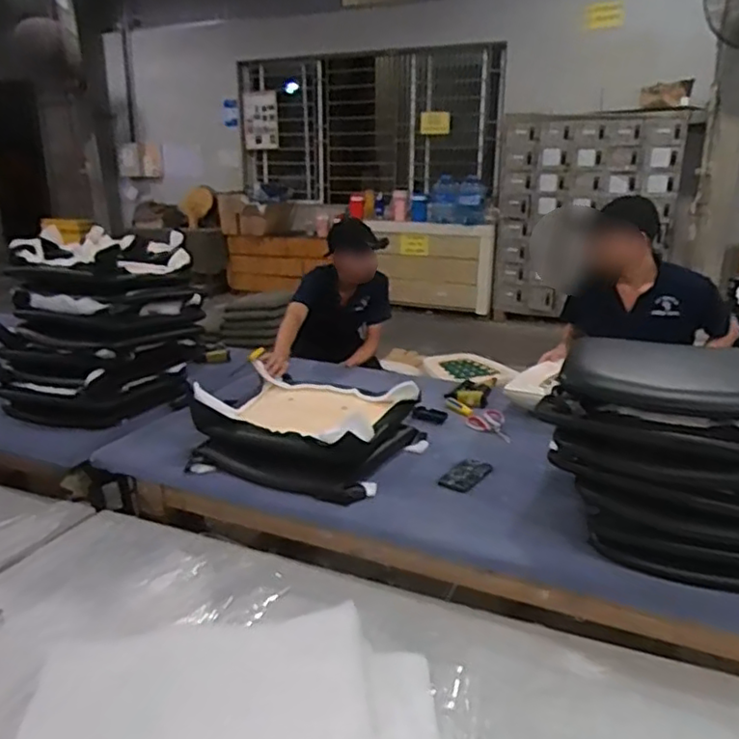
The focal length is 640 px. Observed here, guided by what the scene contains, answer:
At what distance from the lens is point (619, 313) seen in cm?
223.3

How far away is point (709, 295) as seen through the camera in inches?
82.08

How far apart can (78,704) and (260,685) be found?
28.1cm

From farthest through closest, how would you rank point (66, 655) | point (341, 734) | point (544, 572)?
point (544, 572) → point (66, 655) → point (341, 734)

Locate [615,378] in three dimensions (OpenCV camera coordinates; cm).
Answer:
(46.4, 1.7, 121.4)

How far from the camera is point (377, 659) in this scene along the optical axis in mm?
1151

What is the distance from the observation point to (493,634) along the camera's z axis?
1.295 meters

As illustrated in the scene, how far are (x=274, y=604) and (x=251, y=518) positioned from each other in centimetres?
30.0

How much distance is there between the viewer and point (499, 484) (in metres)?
1.566

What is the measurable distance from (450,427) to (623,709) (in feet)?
3.014

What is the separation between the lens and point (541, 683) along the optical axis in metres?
1.172

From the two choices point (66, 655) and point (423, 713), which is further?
point (66, 655)

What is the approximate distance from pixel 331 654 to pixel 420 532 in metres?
0.424

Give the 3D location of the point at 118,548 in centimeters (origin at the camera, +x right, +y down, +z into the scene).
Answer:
(-59.9, 42.7, 153.6)

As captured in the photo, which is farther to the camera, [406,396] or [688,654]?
[406,396]

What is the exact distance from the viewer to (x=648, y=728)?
3.553 ft

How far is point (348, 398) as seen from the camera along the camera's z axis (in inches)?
72.53

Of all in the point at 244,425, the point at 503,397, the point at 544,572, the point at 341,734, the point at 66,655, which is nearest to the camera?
the point at 341,734

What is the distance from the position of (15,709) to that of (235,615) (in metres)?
0.411

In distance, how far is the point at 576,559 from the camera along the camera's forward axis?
53.63 inches

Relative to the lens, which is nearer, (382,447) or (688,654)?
(688,654)

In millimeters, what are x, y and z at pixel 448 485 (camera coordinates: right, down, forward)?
(192, 284, 1577)

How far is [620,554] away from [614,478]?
150 mm
